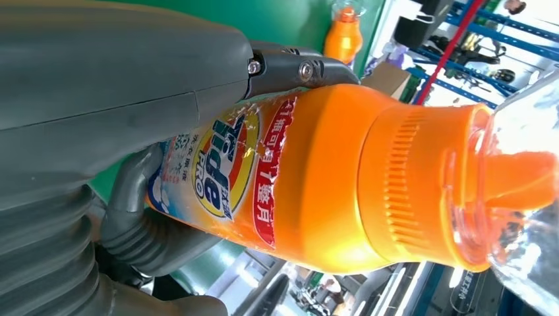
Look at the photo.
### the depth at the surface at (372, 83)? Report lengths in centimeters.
Its depth is about 93.1 centimeters.

